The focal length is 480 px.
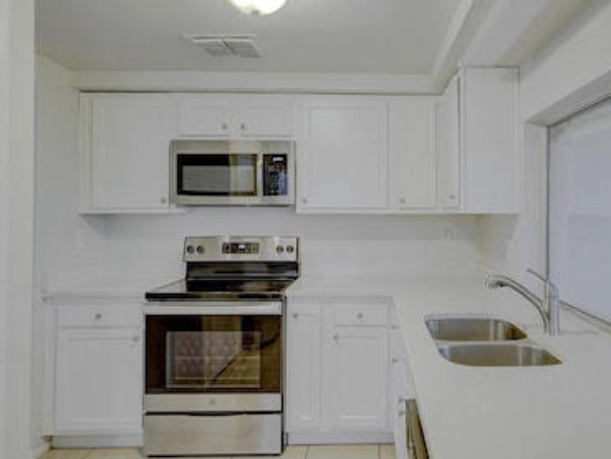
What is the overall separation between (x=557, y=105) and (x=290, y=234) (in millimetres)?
2053

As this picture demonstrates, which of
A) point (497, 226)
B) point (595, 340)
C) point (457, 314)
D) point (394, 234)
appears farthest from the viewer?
point (394, 234)

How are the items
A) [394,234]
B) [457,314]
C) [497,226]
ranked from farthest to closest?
[394,234]
[497,226]
[457,314]

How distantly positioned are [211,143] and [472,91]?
168cm

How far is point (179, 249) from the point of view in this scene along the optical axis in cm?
355

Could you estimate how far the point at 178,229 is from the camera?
11.7ft

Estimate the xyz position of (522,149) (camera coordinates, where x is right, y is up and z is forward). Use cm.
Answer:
(109, 40, 224)

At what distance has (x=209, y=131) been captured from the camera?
3.18 metres

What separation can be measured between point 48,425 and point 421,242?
2.45 m

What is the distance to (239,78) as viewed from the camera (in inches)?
120

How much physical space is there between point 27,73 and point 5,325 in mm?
878

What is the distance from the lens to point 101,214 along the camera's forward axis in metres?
3.44

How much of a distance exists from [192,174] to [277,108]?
0.68 meters

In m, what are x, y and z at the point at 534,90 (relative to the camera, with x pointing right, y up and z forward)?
(1.08, 0.66, 2.07)

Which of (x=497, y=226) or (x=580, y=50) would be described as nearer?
(x=580, y=50)

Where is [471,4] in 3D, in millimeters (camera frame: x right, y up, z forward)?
(623, 851, 1673)

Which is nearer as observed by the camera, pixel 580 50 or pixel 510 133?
pixel 580 50

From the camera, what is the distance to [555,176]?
85.0 inches

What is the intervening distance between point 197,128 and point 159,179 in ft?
1.34

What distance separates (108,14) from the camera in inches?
89.2

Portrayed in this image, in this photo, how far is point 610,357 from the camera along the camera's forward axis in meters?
1.35

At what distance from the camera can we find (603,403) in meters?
1.04

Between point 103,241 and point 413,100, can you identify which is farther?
point 103,241
